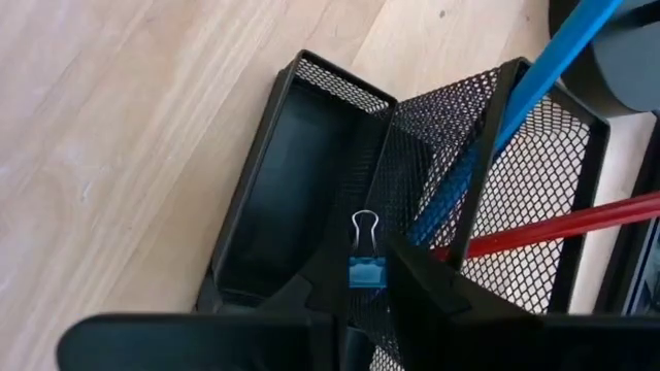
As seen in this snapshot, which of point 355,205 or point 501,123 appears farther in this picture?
point 355,205

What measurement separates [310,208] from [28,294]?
0.125 m

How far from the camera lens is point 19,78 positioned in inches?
5.17

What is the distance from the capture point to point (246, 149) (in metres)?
0.169

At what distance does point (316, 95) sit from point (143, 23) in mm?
85

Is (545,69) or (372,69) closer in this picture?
(545,69)

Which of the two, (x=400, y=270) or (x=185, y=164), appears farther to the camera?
(x=185, y=164)

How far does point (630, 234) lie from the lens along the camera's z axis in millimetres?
298

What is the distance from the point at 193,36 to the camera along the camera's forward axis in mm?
157

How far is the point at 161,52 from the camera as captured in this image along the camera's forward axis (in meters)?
0.152

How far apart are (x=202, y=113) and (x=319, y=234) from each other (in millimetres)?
85

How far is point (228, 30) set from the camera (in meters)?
0.163

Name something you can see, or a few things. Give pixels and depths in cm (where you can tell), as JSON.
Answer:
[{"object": "black mesh organizer", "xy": [340, 79]}, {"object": "small blue binder clip", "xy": [363, 272], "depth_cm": 10.2}, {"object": "blue pen", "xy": [516, 113], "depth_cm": 9.8}, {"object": "red pen", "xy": [558, 229], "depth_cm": 11.8}]

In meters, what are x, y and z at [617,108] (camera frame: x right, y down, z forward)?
(0.232, -0.063, 0.267)

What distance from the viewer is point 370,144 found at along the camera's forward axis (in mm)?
169

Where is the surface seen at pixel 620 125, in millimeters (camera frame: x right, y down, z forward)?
(270, -58, 308)

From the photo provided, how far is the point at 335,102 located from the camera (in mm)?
179

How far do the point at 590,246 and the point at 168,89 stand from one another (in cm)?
35.0
